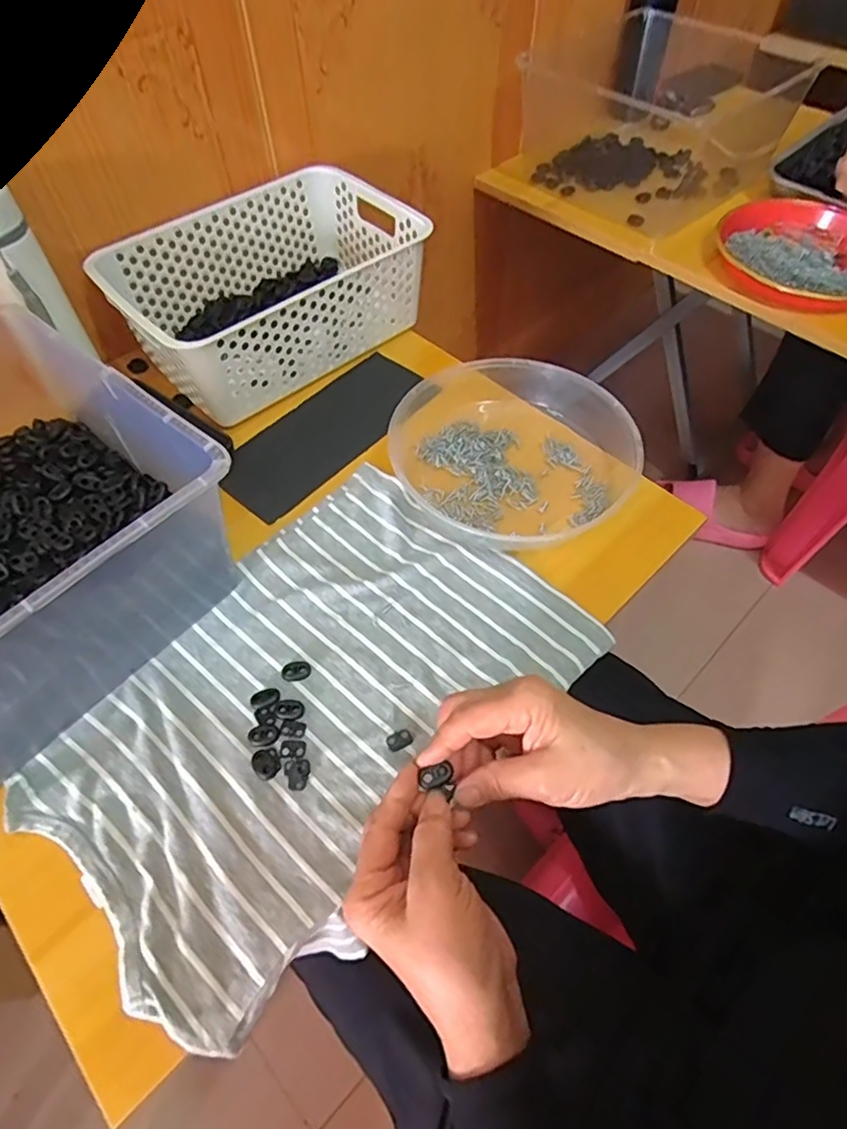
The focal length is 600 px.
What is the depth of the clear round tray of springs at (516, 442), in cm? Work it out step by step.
Endpoints: (387, 453), (644, 453)
Real size ≈ 24.2 cm
Apparent size = 644 - 387 = 257 px
Distance = focal length × real size / apparent size = 600 × 24.2 / 257 = 56.5 cm
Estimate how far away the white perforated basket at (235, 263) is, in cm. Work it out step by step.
Endpoints: (152, 361), (422, 213)
Real size ≈ 33.2 cm
Apparent size = √((422 - 152)² + (361 - 213)²) = 308 px
Distance = focal length × real size / apparent size = 600 × 33.2 / 308 = 64.7 cm
